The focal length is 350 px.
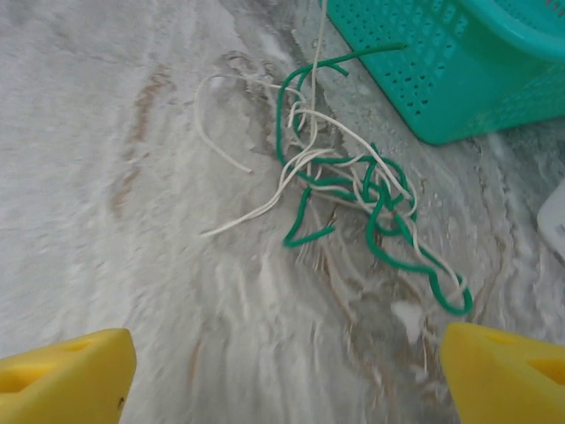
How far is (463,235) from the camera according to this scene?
8.67 inches

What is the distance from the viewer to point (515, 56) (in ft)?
0.52

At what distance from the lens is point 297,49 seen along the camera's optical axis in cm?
28.4

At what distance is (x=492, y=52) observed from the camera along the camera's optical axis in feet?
0.55

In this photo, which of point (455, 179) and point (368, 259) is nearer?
point (368, 259)

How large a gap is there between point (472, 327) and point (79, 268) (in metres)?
0.16

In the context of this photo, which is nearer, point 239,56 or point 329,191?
point 329,191

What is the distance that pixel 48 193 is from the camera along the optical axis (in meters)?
0.18

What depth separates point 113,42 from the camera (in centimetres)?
24.4

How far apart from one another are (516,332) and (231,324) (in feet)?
0.52

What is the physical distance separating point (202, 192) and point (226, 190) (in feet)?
0.04

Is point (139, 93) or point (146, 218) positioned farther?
point (139, 93)

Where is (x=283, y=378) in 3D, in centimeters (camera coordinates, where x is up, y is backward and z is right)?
(-7.6, -15.6, 0.0)

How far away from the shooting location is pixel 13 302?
149 mm

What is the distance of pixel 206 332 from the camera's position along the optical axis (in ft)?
0.52

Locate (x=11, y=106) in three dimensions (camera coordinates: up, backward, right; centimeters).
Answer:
(6.2, -20.0, -16.0)

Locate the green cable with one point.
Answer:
(309, 237)

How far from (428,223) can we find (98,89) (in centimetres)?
22.9

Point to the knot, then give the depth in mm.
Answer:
(353, 181), 224 mm
